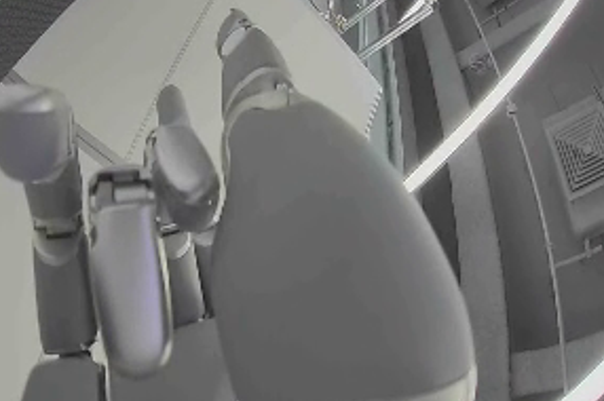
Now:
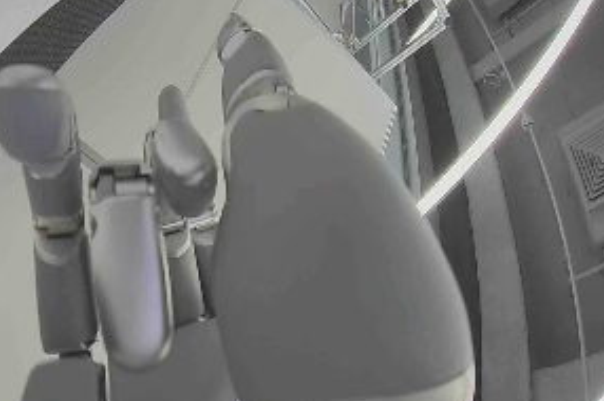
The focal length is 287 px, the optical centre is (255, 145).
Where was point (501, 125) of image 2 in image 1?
[486, 111]
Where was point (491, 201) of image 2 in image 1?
[473, 186]
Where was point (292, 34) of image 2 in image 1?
[278, 10]
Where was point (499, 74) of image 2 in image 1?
[485, 62]
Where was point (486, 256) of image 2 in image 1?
[467, 239]
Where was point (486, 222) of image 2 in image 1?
[468, 206]
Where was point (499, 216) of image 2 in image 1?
[481, 201]
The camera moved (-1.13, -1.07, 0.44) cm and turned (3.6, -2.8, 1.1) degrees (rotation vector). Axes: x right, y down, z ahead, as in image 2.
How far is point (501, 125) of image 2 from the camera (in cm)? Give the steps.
Same point in image 1: (486, 111)
Lens distortion: too large to triangulate
Estimated depth ~ 139.9 cm
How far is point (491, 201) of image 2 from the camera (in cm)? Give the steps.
Same point in image 1: (473, 186)
Lens distortion: too large to triangulate
Estimated depth ~ 205.1 cm
